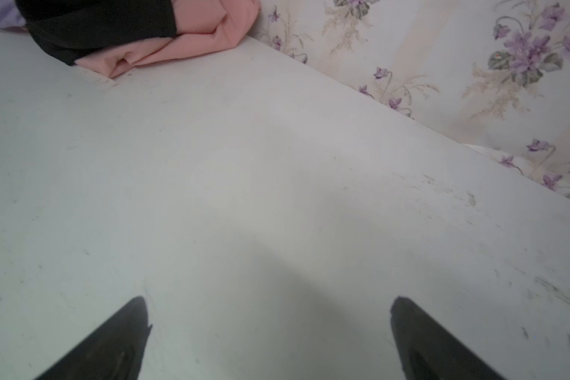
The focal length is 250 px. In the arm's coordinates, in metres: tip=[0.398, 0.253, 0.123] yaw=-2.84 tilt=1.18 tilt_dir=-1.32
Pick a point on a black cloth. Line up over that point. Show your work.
Black cloth: pixel (112, 9)
Going straight down, the gripper lands at: (246, 351)
Offset right in the image ≈ -0.190 m
Offset up in the image ≈ 0.328 m
Image right, in the arm's axes = (cos(yaw), sin(yaw)) = (cos(-2.84), sin(-2.84)) = (-0.955, -0.297)
Image up, in the arm's axes = (-sin(yaw), cos(yaw)) = (0.297, -0.955)
Move = offset right × image right + offset up × image up = -0.190 × (-0.955, -0.297) + 0.328 × (0.297, -0.955) = (0.279, -0.257) m
New position = tip + move = (0.398, 0.253) + (0.279, -0.257) = (0.677, -0.004) m
Distance to move = √(0.279² + (-0.257)²) = 0.379 m
Lined up before the move (within 0.02 m)? 0.379 ≥ 0.02, so no
